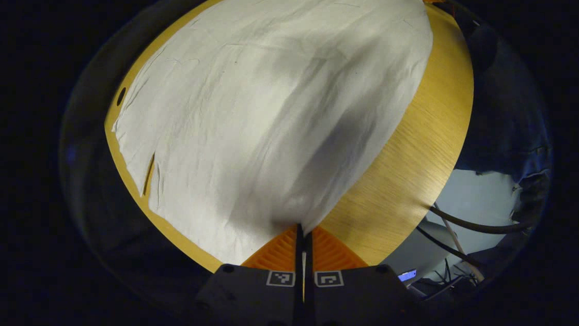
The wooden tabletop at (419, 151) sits 4.4 inches from the camera.
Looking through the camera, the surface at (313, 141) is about 5.2 inches away.
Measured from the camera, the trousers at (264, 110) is 5.4 inches away.
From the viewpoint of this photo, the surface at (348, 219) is 5.2 inches away.
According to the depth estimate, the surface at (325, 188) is 5.3 inches from the camera.
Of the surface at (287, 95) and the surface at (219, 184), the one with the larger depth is the surface at (219, 184).
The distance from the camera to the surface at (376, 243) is 5.1 inches.
